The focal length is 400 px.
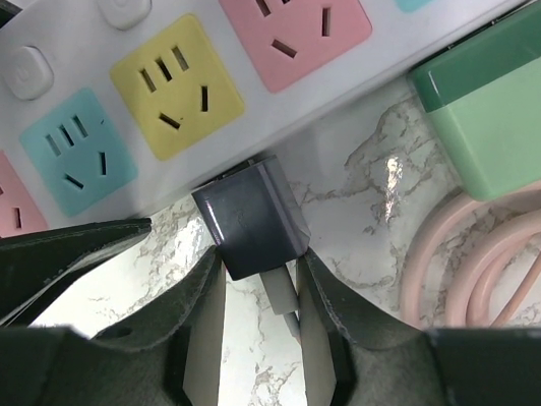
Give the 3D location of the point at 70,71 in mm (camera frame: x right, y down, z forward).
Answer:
(-64, -42, 126)

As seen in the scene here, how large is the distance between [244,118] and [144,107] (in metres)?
0.03

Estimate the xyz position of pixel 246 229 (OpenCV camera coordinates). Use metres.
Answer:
(-0.008, 0.008, 0.127)

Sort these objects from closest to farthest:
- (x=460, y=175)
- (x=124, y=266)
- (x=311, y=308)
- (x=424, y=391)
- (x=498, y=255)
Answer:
(x=424, y=391)
(x=311, y=308)
(x=460, y=175)
(x=498, y=255)
(x=124, y=266)

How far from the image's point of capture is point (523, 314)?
14.7cm

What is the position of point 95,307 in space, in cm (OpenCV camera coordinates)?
(-8.0, 4.8, 18.1)

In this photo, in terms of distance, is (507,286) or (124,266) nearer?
(507,286)

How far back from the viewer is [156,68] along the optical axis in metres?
0.12

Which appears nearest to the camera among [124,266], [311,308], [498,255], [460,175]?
[311,308]

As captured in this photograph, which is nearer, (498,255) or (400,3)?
(400,3)

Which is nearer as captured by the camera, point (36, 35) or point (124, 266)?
point (36, 35)

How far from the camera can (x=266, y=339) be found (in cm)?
16.5

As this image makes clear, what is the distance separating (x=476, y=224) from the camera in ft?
0.47

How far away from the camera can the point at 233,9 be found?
114 mm

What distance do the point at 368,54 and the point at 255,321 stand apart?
11.0 cm

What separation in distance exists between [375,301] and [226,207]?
7.3cm

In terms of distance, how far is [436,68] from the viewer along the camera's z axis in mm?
106

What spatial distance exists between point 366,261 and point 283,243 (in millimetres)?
44

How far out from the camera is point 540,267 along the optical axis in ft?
0.47

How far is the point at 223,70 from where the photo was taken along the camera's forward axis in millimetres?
118

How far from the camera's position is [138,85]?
123 millimetres

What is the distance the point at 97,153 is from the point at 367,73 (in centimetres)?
8.9

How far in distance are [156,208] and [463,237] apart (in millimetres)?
110
